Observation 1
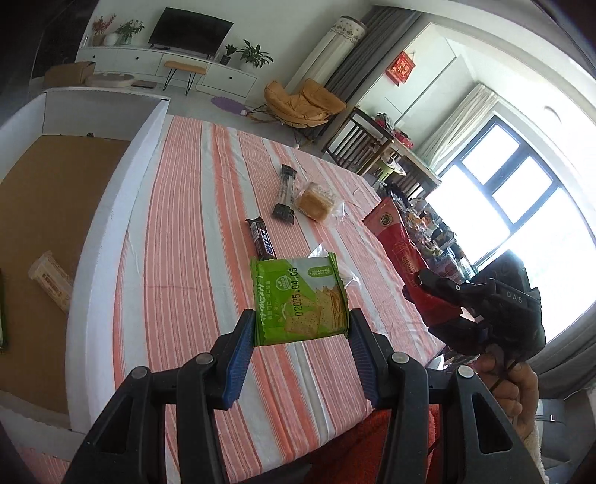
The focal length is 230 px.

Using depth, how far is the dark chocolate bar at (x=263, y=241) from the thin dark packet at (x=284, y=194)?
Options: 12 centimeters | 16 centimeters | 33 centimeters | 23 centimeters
16 centimeters

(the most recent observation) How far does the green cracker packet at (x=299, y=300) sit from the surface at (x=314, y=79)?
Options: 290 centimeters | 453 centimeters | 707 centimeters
290 centimeters

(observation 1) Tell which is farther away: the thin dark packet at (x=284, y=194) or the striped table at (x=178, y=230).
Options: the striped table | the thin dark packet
the thin dark packet

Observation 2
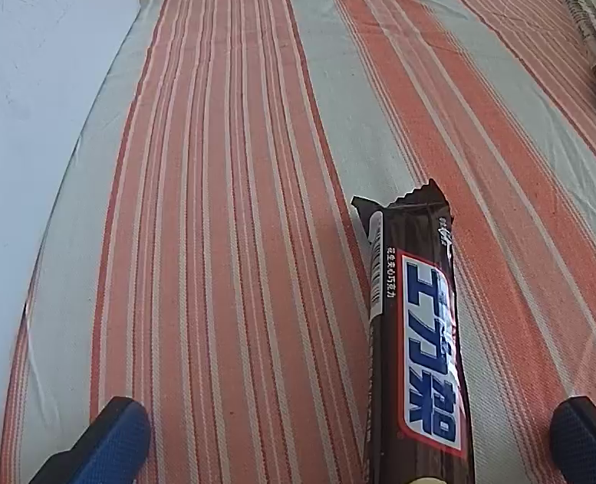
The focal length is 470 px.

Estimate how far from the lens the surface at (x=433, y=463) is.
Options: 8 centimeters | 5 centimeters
8 centimeters

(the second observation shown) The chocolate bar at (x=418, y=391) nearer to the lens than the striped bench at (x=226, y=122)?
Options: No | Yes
Yes

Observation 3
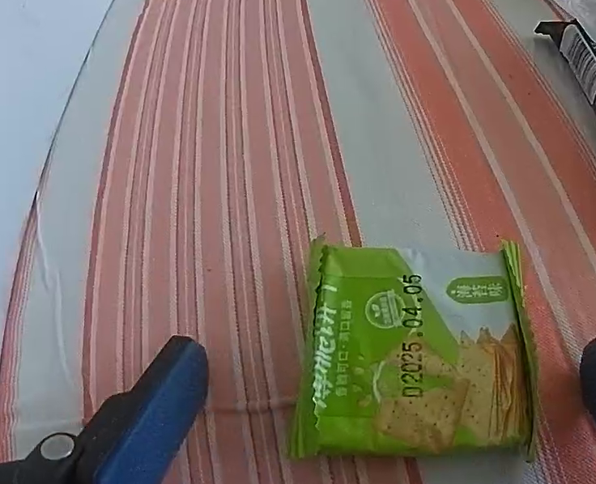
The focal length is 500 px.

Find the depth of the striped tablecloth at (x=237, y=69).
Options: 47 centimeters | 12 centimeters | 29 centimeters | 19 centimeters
19 centimeters

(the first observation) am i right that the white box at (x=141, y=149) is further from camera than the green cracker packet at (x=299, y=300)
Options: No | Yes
Yes

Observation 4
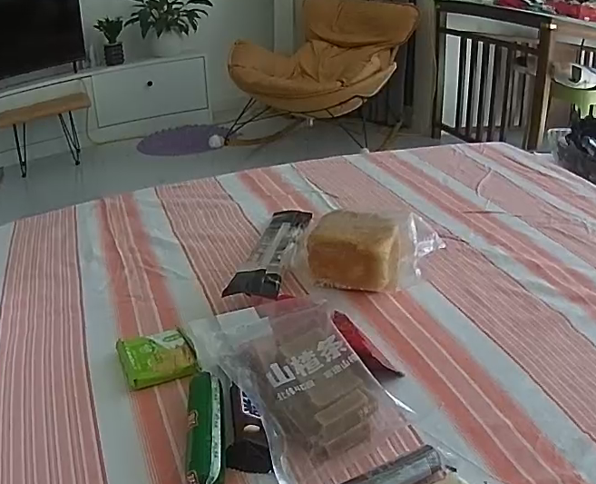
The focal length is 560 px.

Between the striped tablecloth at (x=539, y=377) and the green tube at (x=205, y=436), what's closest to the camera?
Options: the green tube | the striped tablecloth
the green tube

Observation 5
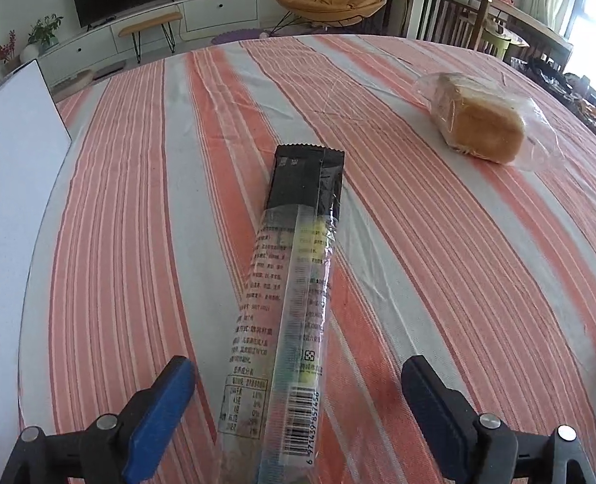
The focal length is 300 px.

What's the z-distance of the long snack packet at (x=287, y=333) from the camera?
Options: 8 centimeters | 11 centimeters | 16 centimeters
11 centimeters

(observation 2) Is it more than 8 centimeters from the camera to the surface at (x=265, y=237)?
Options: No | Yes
Yes

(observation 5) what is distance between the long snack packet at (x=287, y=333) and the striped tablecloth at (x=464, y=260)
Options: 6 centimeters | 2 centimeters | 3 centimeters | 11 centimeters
11 centimeters

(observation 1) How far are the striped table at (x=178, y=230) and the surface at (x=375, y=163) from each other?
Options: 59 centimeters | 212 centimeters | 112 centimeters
212 centimeters

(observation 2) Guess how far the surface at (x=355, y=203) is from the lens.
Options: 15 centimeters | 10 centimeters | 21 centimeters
15 centimeters

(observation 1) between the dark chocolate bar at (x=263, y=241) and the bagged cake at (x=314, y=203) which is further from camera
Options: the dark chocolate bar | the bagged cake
the bagged cake

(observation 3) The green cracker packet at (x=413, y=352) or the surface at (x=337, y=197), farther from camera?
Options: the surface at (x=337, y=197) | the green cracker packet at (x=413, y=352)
the surface at (x=337, y=197)

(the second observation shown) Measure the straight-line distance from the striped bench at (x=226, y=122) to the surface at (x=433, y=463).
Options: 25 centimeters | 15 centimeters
15 centimeters

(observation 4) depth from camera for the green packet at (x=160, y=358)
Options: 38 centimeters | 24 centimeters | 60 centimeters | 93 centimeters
38 centimeters

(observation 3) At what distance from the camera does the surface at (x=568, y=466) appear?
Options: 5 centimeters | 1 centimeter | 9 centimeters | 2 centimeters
9 centimeters

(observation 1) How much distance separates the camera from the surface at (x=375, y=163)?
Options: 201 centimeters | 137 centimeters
201 centimeters

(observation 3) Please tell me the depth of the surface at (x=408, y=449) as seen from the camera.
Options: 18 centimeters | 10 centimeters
10 centimeters

